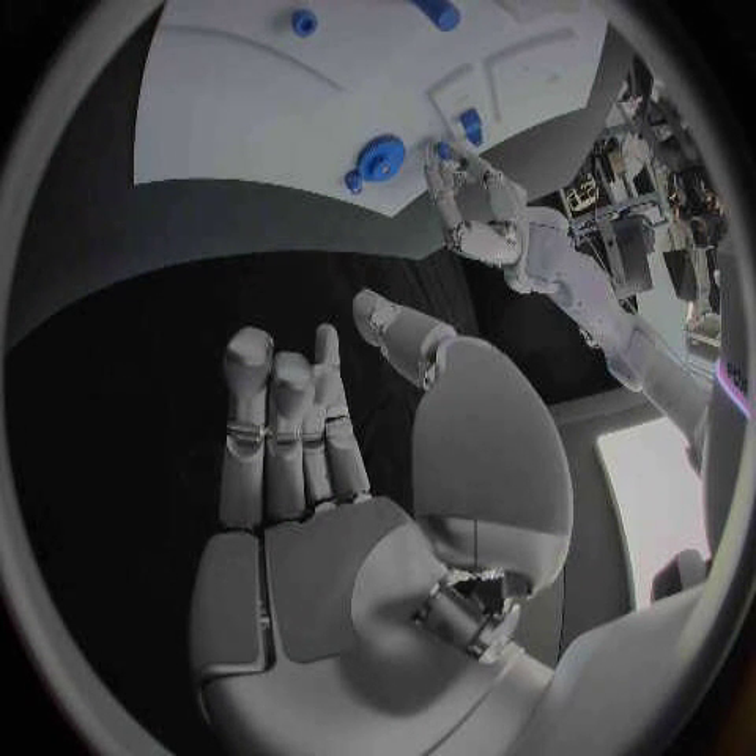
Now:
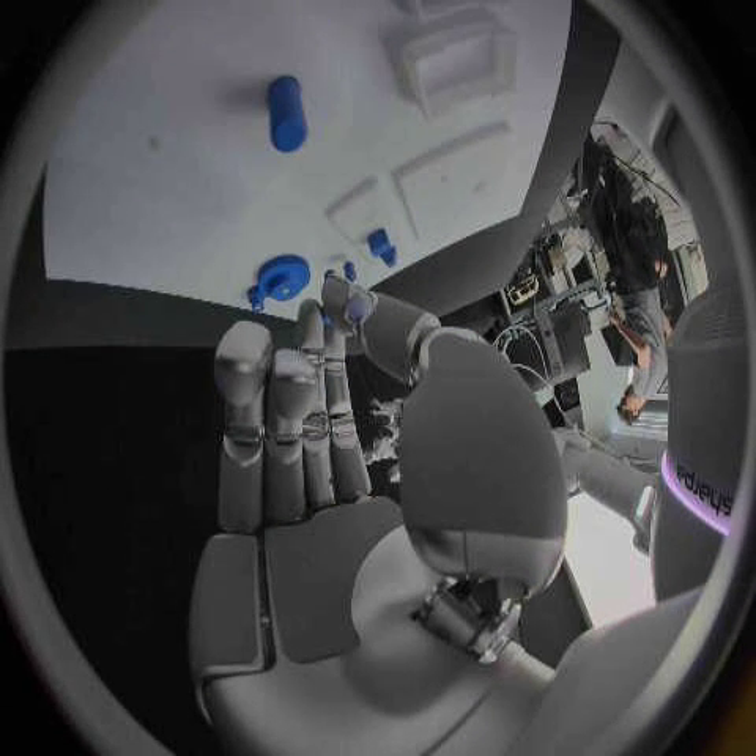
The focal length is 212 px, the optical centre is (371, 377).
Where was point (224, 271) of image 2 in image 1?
[327, 153]
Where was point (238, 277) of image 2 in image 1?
[338, 163]
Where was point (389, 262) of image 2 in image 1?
[477, 141]
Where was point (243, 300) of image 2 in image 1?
[342, 186]
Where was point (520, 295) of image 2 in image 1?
[580, 201]
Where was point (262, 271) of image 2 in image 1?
[362, 154]
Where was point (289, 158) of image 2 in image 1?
[406, 41]
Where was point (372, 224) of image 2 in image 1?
[465, 104]
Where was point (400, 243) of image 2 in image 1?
[487, 124]
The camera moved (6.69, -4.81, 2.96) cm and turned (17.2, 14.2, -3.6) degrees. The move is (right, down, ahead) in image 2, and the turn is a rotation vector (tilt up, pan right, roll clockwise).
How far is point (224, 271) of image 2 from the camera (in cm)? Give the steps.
Same point in image 1: (327, 153)
Lens distortion: too large to triangulate
Depth ~ 17.4 cm
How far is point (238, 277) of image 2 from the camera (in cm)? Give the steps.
Same point in image 1: (338, 163)
Lens distortion: too large to triangulate
Depth ~ 19.2 cm
